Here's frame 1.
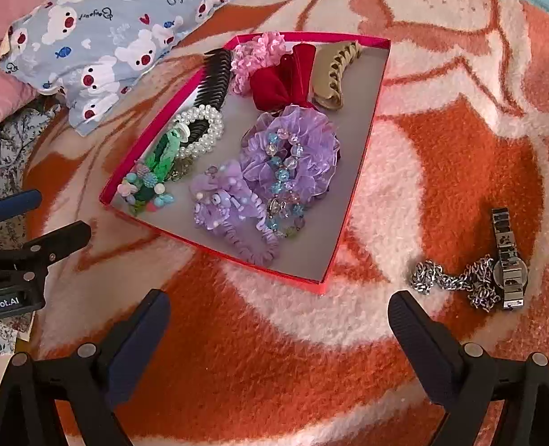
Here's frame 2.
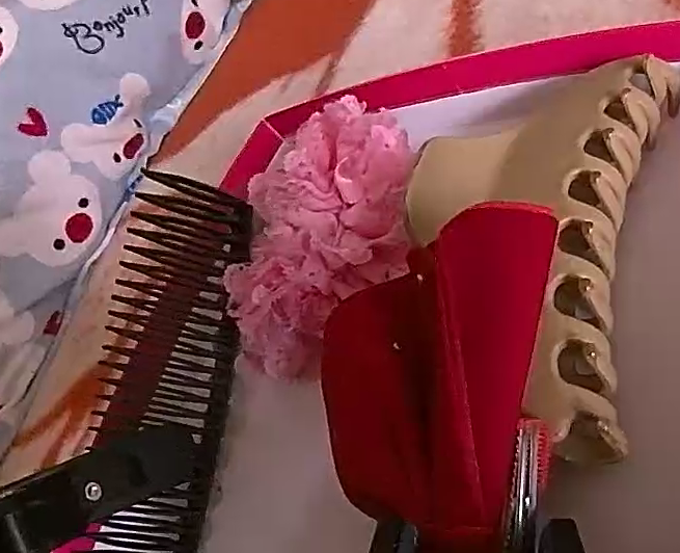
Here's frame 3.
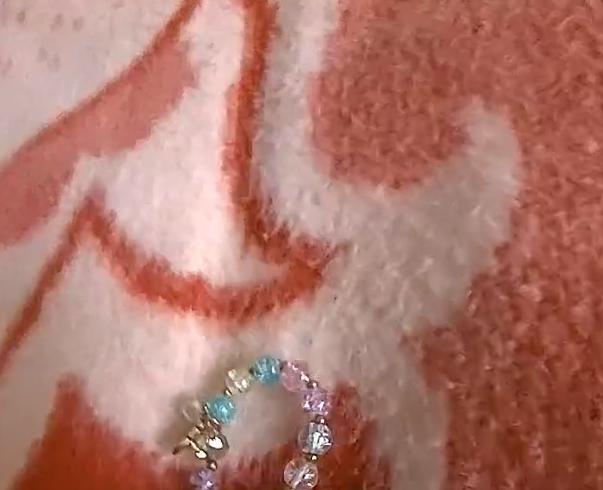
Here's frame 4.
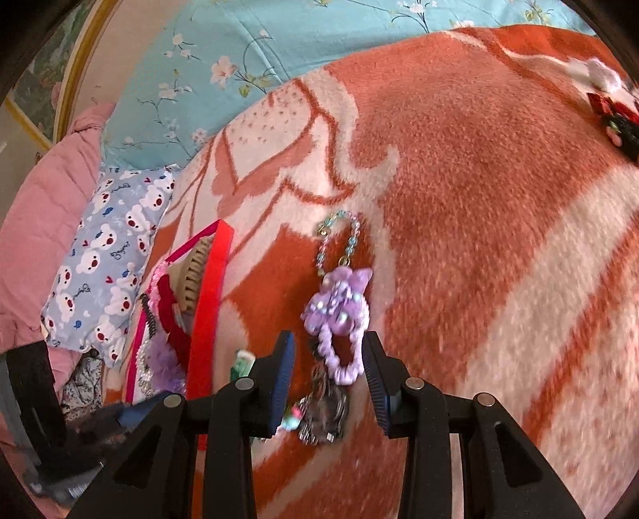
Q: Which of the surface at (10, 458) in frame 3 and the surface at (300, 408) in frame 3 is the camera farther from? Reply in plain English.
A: The surface at (10, 458) in frame 3 is more distant.
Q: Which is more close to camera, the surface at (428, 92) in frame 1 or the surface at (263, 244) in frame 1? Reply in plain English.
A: the surface at (263, 244) in frame 1
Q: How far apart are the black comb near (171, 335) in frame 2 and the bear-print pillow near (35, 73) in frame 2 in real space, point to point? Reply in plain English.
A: 23 cm
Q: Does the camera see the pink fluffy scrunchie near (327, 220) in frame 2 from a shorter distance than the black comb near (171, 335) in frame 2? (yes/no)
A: yes
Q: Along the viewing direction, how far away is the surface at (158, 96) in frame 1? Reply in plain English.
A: Estimated at 34 cm.
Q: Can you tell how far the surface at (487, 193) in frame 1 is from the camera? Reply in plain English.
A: Close to 18 cm.
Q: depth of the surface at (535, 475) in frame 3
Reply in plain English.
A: Looks like 8 cm.
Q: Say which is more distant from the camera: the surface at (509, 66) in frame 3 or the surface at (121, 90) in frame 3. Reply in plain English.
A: The surface at (121, 90) in frame 3 is further away.
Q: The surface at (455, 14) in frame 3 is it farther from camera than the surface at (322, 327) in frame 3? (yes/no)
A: yes
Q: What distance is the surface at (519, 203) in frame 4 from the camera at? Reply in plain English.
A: Close to 12 cm.
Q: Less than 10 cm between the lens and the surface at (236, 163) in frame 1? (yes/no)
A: no
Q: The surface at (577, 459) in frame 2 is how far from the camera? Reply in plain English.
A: I'd estimate 12 cm.
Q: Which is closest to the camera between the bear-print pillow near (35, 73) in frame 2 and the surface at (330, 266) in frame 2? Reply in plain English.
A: the surface at (330, 266) in frame 2
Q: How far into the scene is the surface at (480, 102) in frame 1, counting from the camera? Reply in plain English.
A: Estimated at 22 cm.
